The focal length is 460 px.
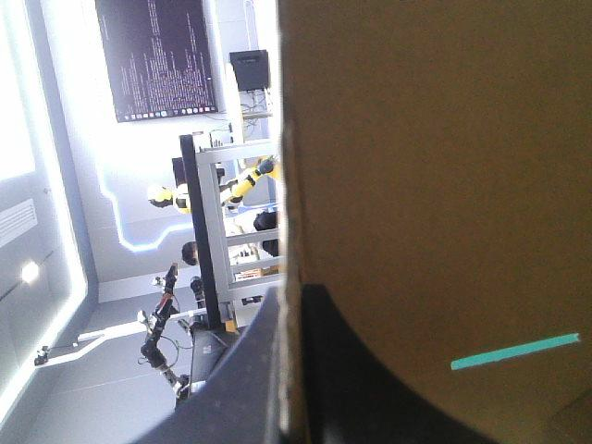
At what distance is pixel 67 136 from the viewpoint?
4.614m

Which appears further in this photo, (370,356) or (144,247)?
(144,247)

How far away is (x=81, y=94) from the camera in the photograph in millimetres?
4537

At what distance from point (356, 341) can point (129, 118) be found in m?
4.954

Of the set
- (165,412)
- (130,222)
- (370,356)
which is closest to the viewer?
(370,356)

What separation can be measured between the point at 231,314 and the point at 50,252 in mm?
3565

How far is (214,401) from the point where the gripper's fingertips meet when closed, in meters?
0.053

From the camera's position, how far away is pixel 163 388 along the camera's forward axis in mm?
3674

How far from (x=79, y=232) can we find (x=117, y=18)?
217.4 cm

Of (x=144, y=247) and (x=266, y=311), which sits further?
(x=144, y=247)

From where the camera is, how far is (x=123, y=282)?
197.41 inches

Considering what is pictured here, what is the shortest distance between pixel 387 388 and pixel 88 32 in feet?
16.594

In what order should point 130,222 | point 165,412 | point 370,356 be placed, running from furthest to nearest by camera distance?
point 130,222 → point 165,412 → point 370,356

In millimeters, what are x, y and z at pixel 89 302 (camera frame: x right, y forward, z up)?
(-2117, 4809, -1073)

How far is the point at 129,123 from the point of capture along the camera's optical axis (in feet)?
15.372

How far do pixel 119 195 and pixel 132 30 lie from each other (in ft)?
5.454

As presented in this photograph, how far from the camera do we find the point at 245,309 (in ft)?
4.916

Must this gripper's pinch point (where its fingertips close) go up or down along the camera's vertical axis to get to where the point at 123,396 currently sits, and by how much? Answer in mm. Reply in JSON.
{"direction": "down", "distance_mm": 1526}

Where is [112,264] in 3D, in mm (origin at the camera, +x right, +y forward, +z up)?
(-1968, 5035, -711)

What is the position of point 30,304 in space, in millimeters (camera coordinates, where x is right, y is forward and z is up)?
(-2261, 3987, -912)

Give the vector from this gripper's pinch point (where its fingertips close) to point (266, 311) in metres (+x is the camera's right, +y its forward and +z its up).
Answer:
(-0.007, -0.019, 0.007)

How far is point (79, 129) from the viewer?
15.121 ft

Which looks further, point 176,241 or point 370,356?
point 176,241

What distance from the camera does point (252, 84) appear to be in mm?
4333

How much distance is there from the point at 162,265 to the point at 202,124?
5.427 ft

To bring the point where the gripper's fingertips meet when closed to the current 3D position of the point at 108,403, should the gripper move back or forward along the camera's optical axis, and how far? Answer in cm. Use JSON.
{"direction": "forward", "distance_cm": 346.4}

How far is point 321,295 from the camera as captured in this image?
0.355 feet
